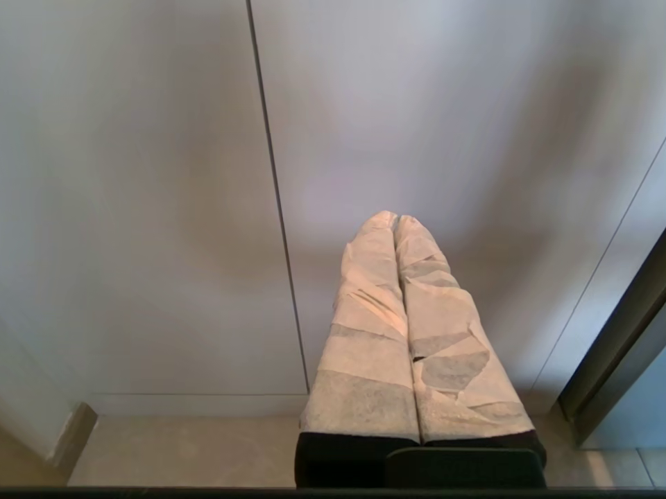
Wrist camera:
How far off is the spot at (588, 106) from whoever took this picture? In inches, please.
18.4 inches.
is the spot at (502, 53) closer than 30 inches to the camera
Yep.
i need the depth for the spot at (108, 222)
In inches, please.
22.9 inches.
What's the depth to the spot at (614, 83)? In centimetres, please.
44.9 centimetres.
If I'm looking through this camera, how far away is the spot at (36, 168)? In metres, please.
0.524 metres.
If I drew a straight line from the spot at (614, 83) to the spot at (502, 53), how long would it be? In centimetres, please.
12.7 centimetres.
